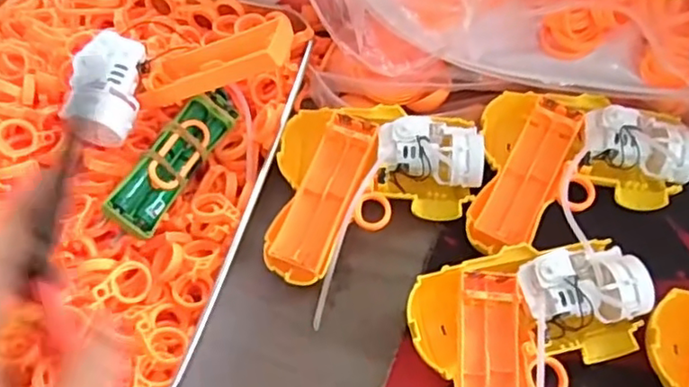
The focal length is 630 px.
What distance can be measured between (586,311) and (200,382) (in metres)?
0.226

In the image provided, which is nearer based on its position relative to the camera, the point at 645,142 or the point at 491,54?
the point at 645,142

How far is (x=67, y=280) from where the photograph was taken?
0.355m

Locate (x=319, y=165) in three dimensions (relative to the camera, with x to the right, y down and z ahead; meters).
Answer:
(-0.017, -0.019, 0.421)

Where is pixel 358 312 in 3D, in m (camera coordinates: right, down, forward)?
(0.009, 0.074, 0.392)

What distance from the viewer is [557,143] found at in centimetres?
42.8

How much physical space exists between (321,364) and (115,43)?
0.241m

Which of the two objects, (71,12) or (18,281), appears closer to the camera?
(18,281)

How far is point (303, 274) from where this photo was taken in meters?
0.392

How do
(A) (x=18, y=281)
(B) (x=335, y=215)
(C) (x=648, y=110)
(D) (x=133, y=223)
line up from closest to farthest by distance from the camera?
(A) (x=18, y=281) → (D) (x=133, y=223) → (B) (x=335, y=215) → (C) (x=648, y=110)

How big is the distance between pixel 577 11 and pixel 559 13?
0.012m

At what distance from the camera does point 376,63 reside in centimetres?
38.5

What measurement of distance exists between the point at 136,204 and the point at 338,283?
0.134 m

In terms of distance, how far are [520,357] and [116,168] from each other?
26.6 cm

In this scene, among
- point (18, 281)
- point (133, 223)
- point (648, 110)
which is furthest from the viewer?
point (648, 110)

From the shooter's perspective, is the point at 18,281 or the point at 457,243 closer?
the point at 18,281

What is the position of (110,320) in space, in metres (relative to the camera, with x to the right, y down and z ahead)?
(-0.132, 0.072, 0.353)

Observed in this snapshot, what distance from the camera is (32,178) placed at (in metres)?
0.384

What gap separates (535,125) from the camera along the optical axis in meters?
0.434

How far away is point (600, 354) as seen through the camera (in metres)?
0.361

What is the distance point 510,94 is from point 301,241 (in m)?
0.180

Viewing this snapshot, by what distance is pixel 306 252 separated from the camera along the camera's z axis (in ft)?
1.289

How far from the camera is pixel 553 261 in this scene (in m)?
0.362
